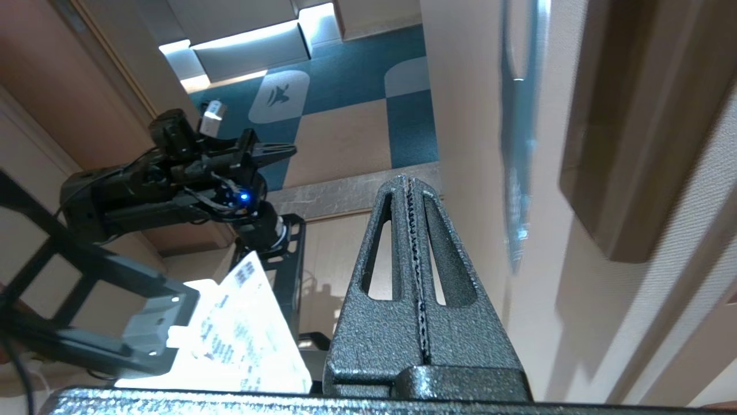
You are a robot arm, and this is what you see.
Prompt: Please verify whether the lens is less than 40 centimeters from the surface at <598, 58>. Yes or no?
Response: yes

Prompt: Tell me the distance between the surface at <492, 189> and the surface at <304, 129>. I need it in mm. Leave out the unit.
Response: 1809

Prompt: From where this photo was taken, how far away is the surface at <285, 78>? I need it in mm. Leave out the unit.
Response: 2906

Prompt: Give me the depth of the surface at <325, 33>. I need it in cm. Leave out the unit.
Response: 312.5

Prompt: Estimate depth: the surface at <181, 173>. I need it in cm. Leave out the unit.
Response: 60.8

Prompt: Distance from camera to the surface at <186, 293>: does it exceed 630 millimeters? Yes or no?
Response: no

